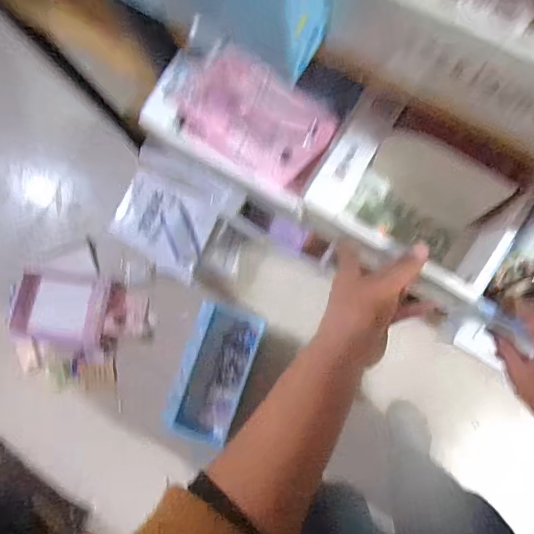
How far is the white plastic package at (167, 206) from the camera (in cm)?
113.9
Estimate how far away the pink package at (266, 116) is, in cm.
43.6
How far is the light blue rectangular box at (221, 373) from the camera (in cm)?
119.1
